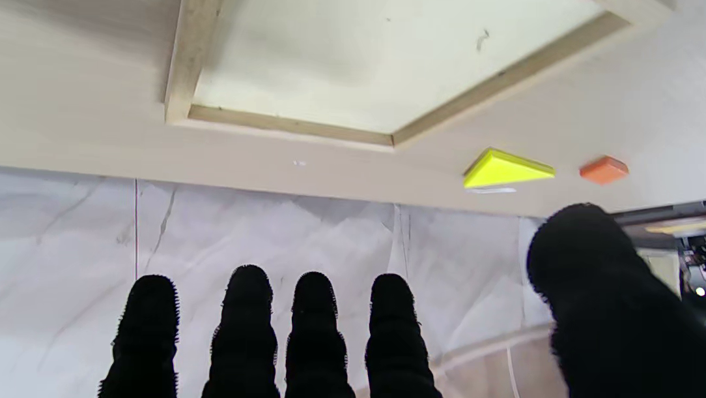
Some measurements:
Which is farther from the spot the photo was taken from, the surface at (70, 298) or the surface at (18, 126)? The surface at (70, 298).
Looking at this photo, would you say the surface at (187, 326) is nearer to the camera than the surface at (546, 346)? Yes.
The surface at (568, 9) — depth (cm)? 15.1 cm.
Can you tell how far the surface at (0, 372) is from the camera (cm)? 25.9 cm.
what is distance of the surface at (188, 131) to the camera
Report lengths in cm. 22.5 cm.
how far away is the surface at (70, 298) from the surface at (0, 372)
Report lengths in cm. 7.4 cm.
